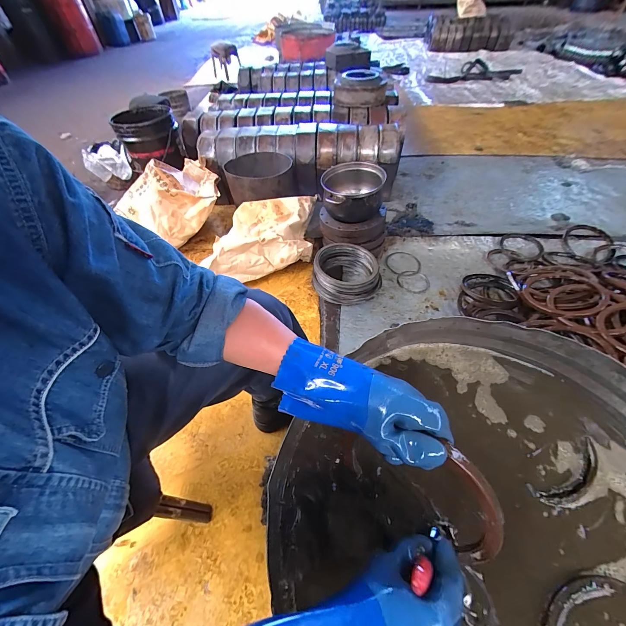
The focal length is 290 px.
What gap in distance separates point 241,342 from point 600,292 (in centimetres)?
105.0

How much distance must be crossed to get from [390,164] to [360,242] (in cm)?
54.7

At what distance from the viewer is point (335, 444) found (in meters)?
0.436

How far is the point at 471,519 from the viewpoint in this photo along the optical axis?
0.381 meters

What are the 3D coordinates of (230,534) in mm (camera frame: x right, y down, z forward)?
(-179, 481, 620)

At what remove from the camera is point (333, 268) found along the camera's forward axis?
3.499ft

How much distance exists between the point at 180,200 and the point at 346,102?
44.11 inches

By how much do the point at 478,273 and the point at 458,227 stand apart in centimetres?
35.2

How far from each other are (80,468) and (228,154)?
144.8 centimetres

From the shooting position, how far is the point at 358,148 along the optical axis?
4.256 feet

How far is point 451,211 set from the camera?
140.0 centimetres

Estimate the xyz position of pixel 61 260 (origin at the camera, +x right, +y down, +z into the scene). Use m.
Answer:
(-0.181, -0.037, 0.206)

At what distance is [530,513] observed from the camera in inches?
15.21

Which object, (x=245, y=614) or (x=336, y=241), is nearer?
(x=245, y=614)

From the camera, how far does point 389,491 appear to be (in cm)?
40.0

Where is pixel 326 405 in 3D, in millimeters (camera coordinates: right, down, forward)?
(15, 105, 324)

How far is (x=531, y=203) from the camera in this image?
148.6cm

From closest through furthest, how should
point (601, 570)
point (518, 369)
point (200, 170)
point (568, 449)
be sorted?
point (601, 570)
point (568, 449)
point (518, 369)
point (200, 170)

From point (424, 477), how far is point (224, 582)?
0.478m

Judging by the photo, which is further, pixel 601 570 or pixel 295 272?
pixel 295 272

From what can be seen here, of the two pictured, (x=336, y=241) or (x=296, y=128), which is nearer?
(x=336, y=241)

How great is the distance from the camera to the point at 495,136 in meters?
2.122

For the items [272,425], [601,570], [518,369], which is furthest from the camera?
[272,425]
